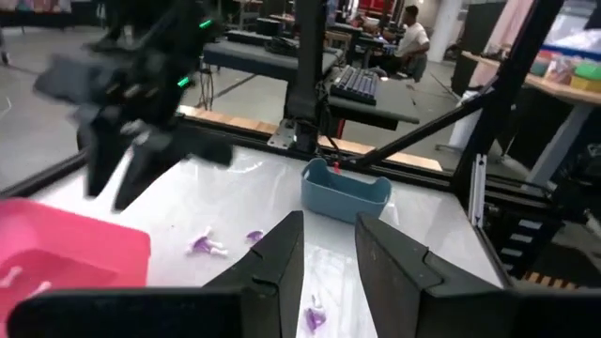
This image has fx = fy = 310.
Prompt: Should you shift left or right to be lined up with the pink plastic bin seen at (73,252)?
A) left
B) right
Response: A)

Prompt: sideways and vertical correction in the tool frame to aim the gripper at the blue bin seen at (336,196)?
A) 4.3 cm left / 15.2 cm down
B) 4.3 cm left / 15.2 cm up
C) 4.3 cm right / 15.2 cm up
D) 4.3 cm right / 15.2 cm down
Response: D)

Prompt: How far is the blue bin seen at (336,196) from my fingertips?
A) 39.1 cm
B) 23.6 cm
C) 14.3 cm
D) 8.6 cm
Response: A)

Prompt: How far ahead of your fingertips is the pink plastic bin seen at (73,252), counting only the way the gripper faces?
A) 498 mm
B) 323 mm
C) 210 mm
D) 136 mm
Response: C)

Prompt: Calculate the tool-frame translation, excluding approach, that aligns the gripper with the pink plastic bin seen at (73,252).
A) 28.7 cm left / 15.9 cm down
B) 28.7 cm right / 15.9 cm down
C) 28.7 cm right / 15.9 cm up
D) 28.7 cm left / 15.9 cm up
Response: A)

